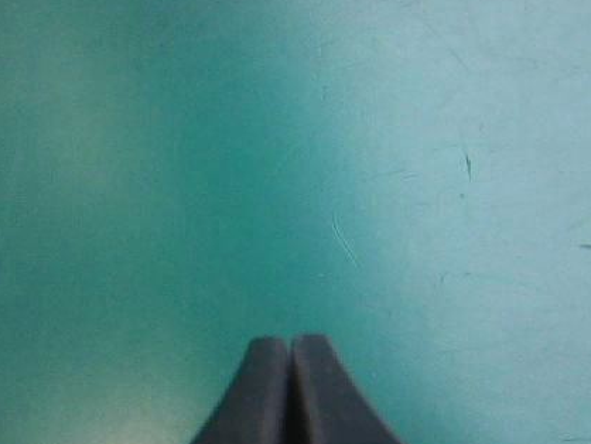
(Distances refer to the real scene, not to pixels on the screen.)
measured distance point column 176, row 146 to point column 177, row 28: 5.0 centimeters
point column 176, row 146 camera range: 26.4 centimeters
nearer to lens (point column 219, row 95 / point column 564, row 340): point column 564, row 340
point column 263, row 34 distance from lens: 27.1 centimeters
